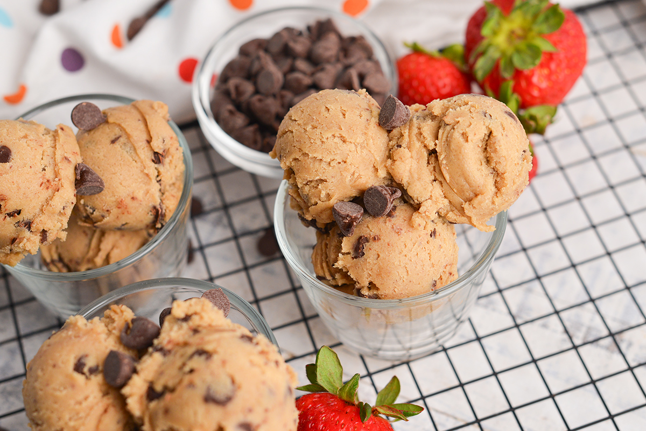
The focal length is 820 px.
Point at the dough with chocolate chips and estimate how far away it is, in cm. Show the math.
Pixel: (390, 255)
Edge pixels: (312, 261), (456, 250)
Size in pixels = sqrt((456 - 312)^2 + (261 - 250)^2) = 144 px
Physical size ≈ 5.2 cm
Distance from the camera = focal length * physical size / size in pixels = 820 * 5.2 / 144 = 29.6 cm
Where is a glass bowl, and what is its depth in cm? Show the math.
Pixel: (390, 315)
Edge pixels: (289, 265), (471, 305)
Size in pixels = sqrt((471 - 289)^2 + (305 - 265)^2) = 186 px
Physical size ≈ 7.5 cm
Distance from the camera = focal length * physical size / size in pixels = 820 * 7.5 / 186 = 33.1 cm
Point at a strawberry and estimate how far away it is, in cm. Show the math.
Pixel: (432, 75)
Edge pixels: (399, 80), (462, 70)
Size in pixels = sqrt((462 - 399)^2 + (80 - 70)^2) = 64 px
Physical size ≈ 3.1 cm
Distance from the camera = focal length * physical size / size in pixels = 820 * 3.1 / 64 = 39.7 cm
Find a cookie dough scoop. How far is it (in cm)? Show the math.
Pixel: (462, 159)
Edge pixels: (391, 156), (531, 161)
Size in pixels = sqrt((531 - 391)^2 + (161 - 156)^2) = 140 px
Physical size ≈ 4.9 cm
Distance from the camera = focal length * physical size / size in pixels = 820 * 4.9 / 140 = 28.7 cm
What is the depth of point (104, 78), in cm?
42.3
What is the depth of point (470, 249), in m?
0.345
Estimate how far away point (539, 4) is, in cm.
38.3
